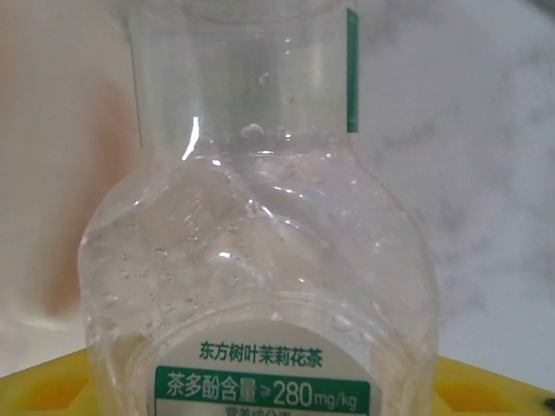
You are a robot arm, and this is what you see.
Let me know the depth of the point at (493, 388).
0.071 m
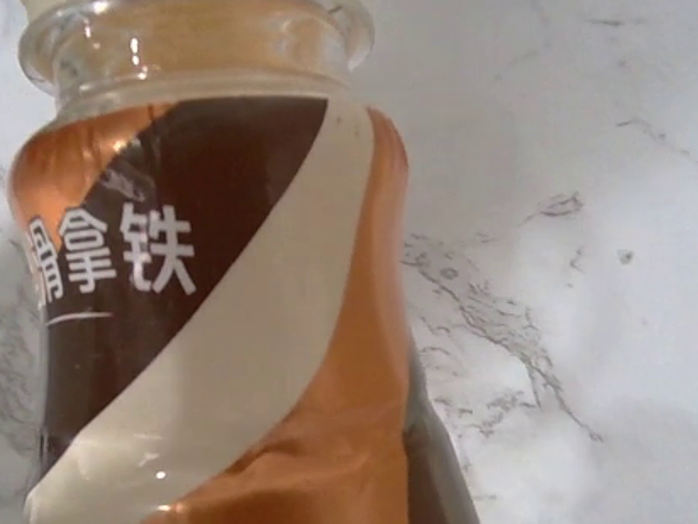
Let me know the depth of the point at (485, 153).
0.245 m
